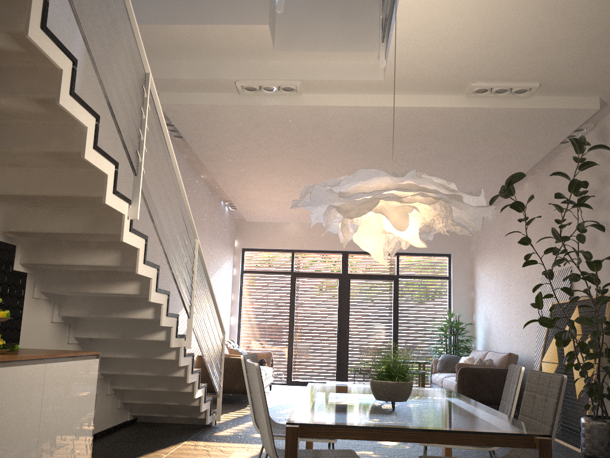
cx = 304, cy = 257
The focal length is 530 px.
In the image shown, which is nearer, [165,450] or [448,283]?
[165,450]

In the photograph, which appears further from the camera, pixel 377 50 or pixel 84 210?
pixel 377 50

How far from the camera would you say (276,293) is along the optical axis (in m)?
11.6

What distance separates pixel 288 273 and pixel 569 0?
327 inches

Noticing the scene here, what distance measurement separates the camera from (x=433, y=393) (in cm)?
334

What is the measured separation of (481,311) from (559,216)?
3938 millimetres

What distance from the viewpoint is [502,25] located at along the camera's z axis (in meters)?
4.20

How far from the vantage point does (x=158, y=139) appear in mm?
3742

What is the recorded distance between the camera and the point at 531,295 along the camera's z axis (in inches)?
308

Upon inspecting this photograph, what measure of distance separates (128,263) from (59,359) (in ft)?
2.57

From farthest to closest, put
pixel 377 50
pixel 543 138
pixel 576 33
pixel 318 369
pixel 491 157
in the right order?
1. pixel 318 369
2. pixel 491 157
3. pixel 543 138
4. pixel 377 50
5. pixel 576 33

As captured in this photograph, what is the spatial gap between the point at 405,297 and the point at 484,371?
384 cm

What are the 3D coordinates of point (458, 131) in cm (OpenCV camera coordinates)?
(175, -145, 603)

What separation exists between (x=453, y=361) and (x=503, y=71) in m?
5.80

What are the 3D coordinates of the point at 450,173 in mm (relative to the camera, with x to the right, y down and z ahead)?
(2089, -1207, 7566)

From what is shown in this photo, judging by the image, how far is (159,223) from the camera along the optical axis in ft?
12.5

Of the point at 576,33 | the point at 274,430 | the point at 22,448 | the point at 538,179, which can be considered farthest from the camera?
the point at 538,179

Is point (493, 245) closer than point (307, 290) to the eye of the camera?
Yes

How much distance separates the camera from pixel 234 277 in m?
11.5

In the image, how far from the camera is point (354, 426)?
201 centimetres

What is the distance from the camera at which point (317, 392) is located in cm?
315

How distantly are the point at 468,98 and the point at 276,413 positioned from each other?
180 inches

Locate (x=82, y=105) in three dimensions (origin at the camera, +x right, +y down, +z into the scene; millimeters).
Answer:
(-1152, -788, 2732)
